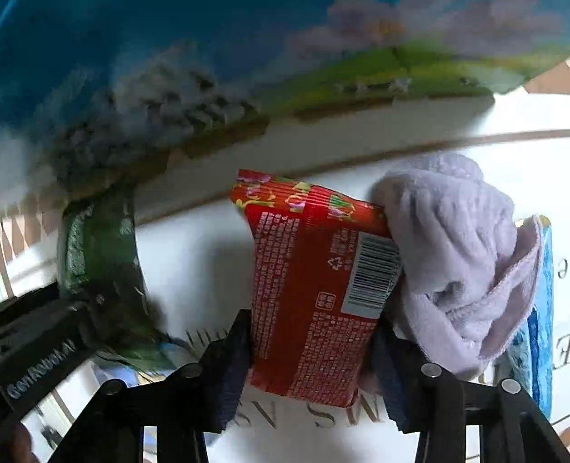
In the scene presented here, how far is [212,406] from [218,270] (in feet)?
0.257

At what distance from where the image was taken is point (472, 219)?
0.070 m

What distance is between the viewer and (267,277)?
91 millimetres

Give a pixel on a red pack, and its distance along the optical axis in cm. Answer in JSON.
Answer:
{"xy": [312, 300], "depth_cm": 9.0}

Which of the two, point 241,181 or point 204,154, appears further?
point 204,154

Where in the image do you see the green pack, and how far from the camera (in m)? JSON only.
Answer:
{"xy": [98, 254], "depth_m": 0.137}

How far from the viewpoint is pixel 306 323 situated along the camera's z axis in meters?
0.092

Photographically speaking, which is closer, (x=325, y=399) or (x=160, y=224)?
(x=325, y=399)

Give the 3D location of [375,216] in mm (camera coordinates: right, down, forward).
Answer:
(28, -5, 85)

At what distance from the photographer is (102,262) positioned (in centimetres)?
13.6

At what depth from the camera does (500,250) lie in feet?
0.234

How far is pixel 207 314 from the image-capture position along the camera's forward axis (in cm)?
14.1

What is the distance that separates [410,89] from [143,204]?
141 millimetres

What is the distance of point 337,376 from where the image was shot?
0.096 metres

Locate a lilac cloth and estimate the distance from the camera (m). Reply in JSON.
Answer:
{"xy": [453, 263], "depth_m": 0.069}

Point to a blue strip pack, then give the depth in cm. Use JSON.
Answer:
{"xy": [539, 322], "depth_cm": 9.2}

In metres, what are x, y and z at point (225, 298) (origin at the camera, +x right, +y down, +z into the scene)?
(-0.030, 0.033, 0.136)

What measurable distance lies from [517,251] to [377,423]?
124 mm

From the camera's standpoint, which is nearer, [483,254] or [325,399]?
[483,254]

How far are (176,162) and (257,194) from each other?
63 millimetres

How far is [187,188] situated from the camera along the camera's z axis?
13.0cm
